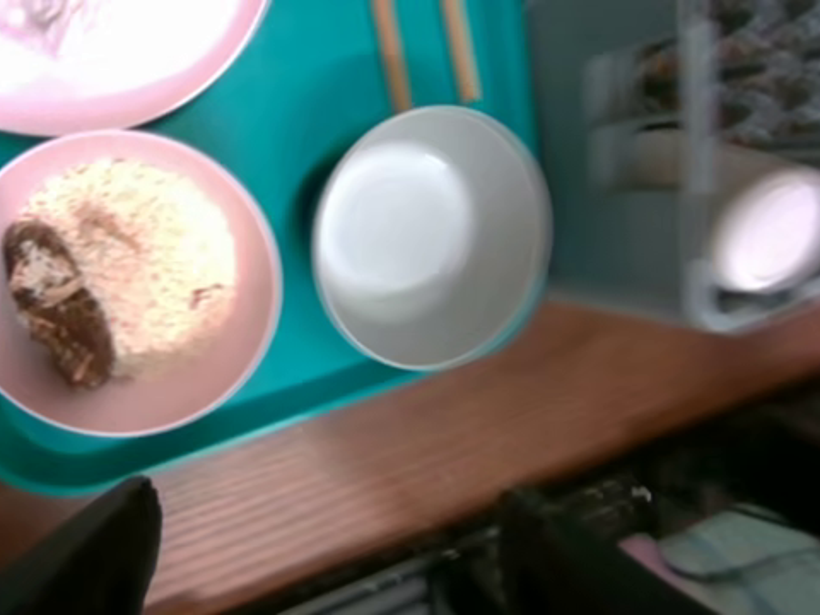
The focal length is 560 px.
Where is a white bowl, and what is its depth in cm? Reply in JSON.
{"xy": [434, 207], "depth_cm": 29.2}
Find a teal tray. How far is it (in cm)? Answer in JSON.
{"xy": [298, 99], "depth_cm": 26.3}
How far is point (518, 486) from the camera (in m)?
0.37
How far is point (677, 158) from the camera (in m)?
0.23
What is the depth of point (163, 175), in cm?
23.0
